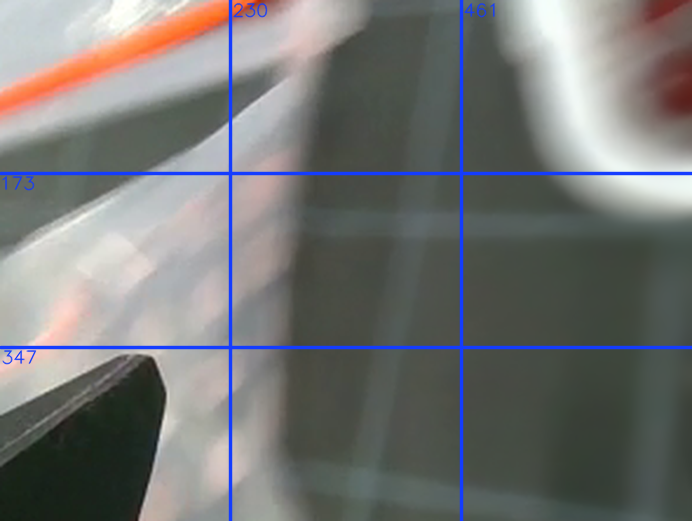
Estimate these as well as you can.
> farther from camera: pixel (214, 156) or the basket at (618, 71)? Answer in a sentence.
That's pixel (214, 156).
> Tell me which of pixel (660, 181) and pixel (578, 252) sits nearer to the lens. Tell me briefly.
pixel (660, 181)
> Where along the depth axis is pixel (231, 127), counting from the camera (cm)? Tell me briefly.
44.7 cm from the camera.
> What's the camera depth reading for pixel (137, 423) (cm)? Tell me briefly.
Approximately 14.3 cm.
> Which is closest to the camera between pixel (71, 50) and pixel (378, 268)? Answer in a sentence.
That would be pixel (378, 268).
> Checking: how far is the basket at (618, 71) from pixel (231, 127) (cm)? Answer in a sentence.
I get 22.7 cm.
